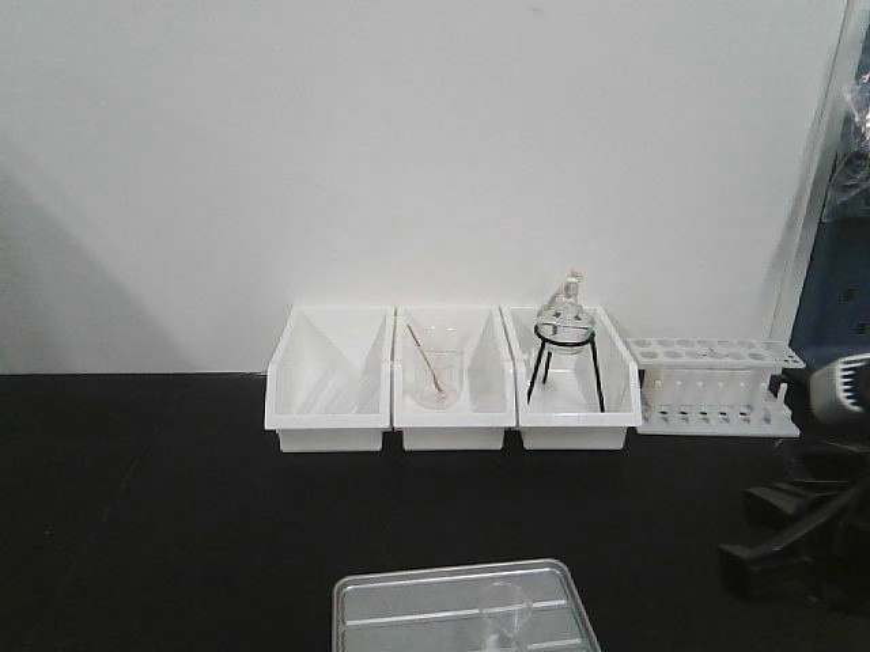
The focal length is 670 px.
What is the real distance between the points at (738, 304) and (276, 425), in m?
0.714
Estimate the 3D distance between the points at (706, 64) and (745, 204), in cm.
20.8
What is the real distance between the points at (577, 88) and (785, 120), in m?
0.292
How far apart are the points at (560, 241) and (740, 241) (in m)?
0.269
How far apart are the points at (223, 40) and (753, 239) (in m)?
0.791
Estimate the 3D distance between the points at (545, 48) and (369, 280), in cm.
40.3
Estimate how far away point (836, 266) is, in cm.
96.9
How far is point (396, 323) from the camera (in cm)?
98.0
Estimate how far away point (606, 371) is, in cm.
92.8
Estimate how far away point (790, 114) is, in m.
0.912
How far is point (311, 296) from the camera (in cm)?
100.4
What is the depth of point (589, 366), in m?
1.033
